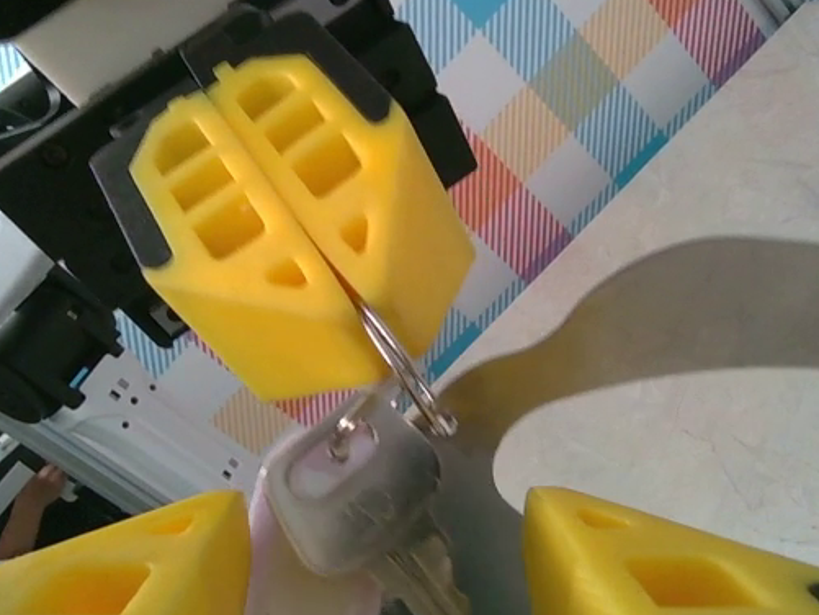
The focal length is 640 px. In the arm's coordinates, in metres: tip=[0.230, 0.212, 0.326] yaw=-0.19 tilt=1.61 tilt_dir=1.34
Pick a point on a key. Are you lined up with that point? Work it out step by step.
Key: pixel (353, 512)
Where the gripper would land if it went straight down: (383, 521)
Error right in the image ≈ -0.002 m
Error up in the image ≈ 0.000 m
Image right, in the arm's axes = (cos(yaw), sin(yaw)) = (cos(-0.19), sin(-0.19)) = (0.982, -0.189)
Image up, in the arm's axes = (-sin(yaw), cos(yaw)) = (0.189, 0.982)
Move = error right × image right + error up × image up = -0.002 × (0.982, -0.189) + 0.000 × (0.189, 0.982) = (-0.002, 0.000) m
New position = tip + move = (0.230, 0.212) + (-0.002, 0.000) = (0.228, 0.212) m
Length of the move = √((-0.002)² + 0.000²) = 0.002 m
Lined up (within 0.02 m)? 0.002 < 0.02, so yes
